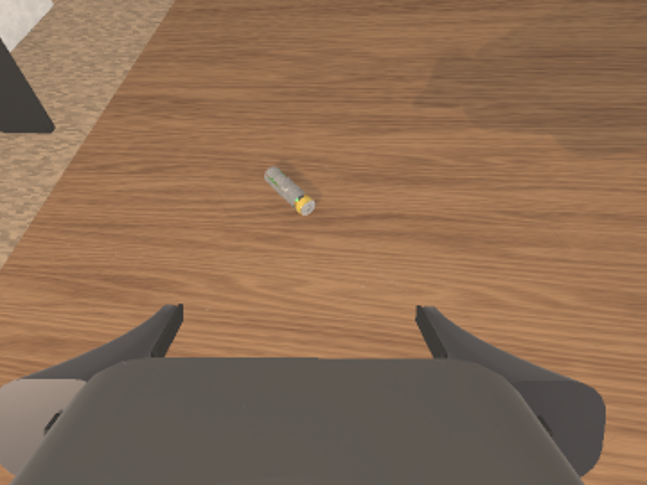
- Is the battery less than 36 centimetres away from the gripper tips or not? Answer yes or no.
= Yes.
- Is pixel (593, 212) less than 60 centimetres away from the gripper tips or not? Answer yes or no.
= Yes.
